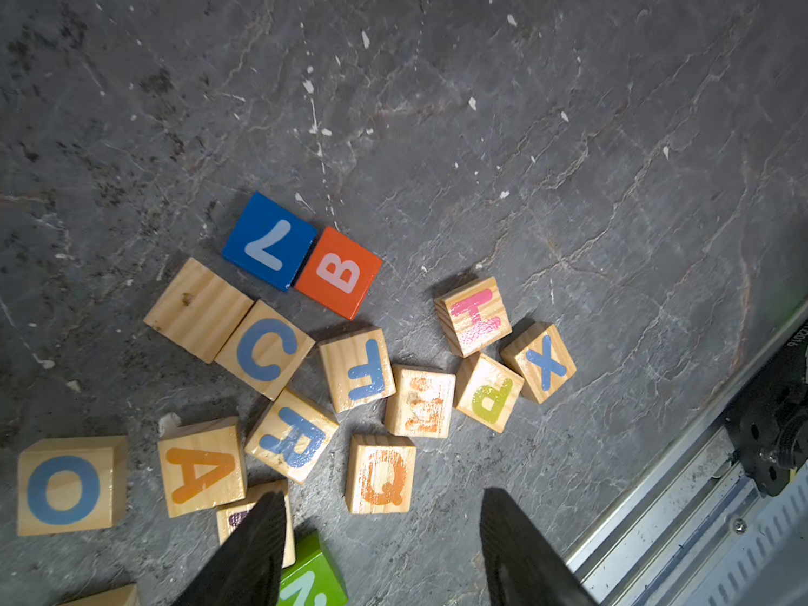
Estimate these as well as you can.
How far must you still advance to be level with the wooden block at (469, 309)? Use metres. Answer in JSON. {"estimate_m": 0.098}
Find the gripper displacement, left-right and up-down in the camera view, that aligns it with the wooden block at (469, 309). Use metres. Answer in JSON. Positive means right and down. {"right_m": 0.042, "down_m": -0.007}
